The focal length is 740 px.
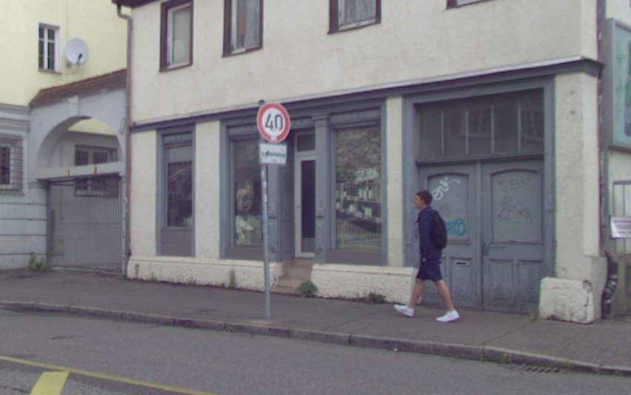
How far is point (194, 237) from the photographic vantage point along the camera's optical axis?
1592 cm

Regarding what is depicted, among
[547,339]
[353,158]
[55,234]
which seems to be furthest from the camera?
[55,234]

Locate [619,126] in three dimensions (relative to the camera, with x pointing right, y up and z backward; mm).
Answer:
(4394, 1023, -12111)

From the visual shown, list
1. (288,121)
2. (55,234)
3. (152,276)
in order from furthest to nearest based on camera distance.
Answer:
1. (55,234)
2. (152,276)
3. (288,121)

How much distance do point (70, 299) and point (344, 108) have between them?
20.3 ft

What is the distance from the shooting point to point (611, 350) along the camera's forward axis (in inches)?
372

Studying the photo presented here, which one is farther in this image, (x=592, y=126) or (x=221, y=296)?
(x=221, y=296)

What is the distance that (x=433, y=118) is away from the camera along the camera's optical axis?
45.4 ft

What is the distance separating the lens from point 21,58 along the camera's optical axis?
19595 millimetres

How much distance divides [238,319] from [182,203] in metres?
5.82

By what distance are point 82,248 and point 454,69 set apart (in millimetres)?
13092

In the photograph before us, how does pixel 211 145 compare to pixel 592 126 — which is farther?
pixel 211 145

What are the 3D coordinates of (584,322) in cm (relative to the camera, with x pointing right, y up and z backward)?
(362, -167, -1115)

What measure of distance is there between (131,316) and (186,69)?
21.5 ft

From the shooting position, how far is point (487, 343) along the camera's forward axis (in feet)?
30.8

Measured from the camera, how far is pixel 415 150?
13.0m

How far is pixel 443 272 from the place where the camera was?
11.1 m

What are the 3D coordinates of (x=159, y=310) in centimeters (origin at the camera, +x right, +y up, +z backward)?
(-258, -181, -1199)

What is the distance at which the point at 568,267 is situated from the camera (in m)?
11.5

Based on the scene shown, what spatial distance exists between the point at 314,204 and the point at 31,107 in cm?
969

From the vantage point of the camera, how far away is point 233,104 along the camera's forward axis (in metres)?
15.3

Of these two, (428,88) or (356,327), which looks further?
(428,88)

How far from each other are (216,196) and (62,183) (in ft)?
21.1
